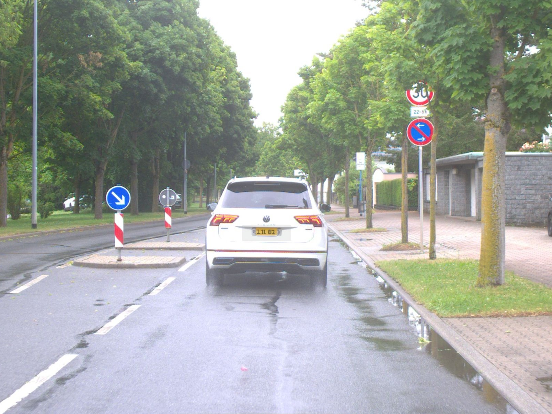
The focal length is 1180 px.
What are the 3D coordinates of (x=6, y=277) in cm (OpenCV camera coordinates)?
(-425, 110, 1855)

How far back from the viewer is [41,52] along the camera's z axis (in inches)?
1589

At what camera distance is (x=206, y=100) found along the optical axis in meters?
58.1

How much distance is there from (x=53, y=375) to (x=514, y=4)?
8.22m

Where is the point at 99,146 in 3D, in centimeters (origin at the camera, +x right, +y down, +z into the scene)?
(-765, -258, 5106)

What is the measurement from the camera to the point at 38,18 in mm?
41573

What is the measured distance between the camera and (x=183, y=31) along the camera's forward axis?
49.2 m

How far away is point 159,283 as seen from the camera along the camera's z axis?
1774 centimetres

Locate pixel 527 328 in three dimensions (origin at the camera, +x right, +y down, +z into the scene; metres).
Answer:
(2.59, 1.25, 12.26)

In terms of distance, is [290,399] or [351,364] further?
[351,364]

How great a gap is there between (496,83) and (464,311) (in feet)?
10.7

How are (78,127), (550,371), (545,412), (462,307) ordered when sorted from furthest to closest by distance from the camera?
1. (78,127)
2. (462,307)
3. (550,371)
4. (545,412)

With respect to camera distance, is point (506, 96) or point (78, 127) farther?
point (78, 127)

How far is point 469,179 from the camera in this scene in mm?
51948

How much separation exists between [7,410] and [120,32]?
35.0 metres

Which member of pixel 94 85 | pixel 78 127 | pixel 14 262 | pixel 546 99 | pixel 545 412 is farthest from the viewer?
pixel 78 127

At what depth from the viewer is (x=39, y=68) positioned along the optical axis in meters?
42.4

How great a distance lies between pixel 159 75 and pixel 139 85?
2.19m

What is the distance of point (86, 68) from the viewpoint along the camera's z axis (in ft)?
135

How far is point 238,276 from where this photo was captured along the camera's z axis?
1673 centimetres

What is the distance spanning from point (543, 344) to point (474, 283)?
15.4ft

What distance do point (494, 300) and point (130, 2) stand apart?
3775cm
